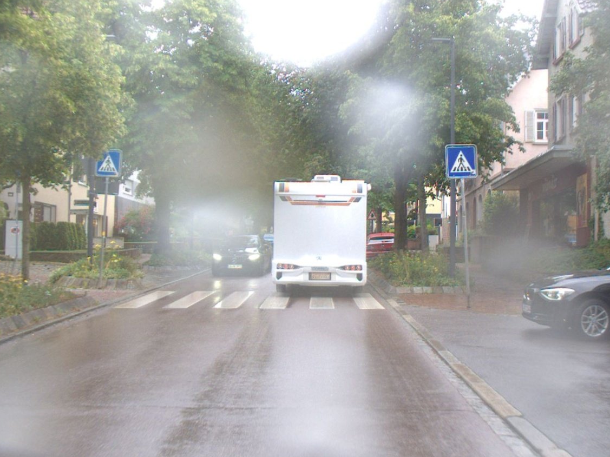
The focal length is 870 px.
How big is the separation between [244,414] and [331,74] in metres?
22.6

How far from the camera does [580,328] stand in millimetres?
12688

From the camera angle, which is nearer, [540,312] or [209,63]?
[540,312]

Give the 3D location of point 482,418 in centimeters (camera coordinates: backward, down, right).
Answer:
(-714, 148, 146)

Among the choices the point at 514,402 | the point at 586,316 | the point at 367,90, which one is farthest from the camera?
the point at 367,90

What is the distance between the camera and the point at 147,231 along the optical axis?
56.7 meters

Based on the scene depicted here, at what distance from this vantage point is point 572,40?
2930 cm

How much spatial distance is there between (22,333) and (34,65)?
488cm

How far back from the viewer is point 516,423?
7066 mm

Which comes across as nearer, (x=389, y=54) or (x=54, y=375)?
(x=54, y=375)

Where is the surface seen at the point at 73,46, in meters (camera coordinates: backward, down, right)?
(-16.42, -3.25, -4.32)

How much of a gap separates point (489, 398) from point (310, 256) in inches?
488

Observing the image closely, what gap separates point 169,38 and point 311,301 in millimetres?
15936

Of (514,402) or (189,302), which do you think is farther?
(189,302)

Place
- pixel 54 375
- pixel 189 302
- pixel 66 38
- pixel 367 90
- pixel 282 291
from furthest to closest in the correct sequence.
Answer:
1. pixel 367 90
2. pixel 282 291
3. pixel 189 302
4. pixel 66 38
5. pixel 54 375

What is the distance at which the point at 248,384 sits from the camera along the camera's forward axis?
879 centimetres

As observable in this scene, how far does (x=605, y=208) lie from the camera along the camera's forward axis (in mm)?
26520

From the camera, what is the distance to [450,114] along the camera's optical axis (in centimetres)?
2418

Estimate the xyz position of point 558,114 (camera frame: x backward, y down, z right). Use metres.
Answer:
(-31.48, -3.95, 9.18)

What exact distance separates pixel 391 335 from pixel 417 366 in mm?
2843

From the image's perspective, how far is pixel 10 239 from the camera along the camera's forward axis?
3369 cm

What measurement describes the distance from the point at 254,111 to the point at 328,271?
688 inches

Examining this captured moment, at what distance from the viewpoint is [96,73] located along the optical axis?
55.1 ft
